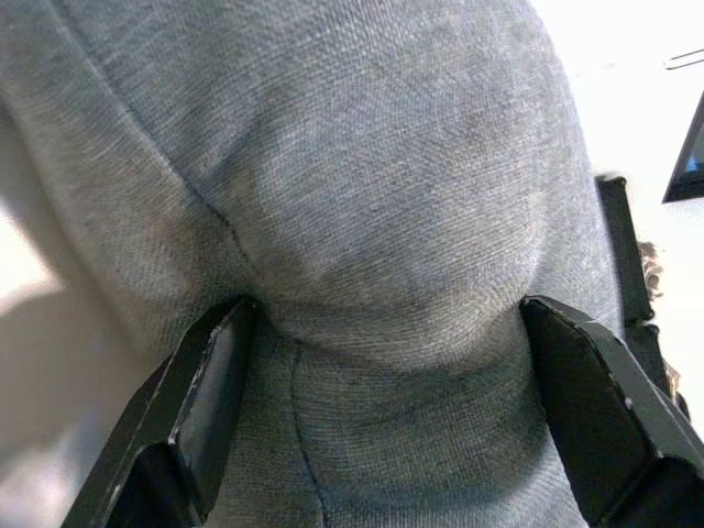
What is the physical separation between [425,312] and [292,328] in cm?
2.8

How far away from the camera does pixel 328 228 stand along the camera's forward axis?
7.5cm

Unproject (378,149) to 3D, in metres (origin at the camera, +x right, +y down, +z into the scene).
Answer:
(0.004, -0.019, 0.073)

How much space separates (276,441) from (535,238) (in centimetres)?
6.8

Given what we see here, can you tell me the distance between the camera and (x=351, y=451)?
0.090m

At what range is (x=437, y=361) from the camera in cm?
8.5

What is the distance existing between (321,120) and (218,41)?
2.0 cm

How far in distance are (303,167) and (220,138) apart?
1.4 centimetres

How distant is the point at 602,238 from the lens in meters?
0.119

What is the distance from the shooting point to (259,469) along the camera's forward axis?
95 mm

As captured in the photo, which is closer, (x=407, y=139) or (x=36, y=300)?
(x=407, y=139)

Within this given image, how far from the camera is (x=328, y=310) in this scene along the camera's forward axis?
0.279ft

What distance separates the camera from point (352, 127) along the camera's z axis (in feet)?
0.238

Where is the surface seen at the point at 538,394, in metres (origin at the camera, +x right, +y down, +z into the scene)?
(0.039, 0.028, 0.096)

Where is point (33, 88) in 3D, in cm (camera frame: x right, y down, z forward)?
(-5.3, -2.9, 7.4)

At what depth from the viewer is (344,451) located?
90 millimetres

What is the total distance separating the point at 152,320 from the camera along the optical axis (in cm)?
9.5

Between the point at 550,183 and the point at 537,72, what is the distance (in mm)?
22

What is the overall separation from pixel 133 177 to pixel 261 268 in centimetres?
2.7
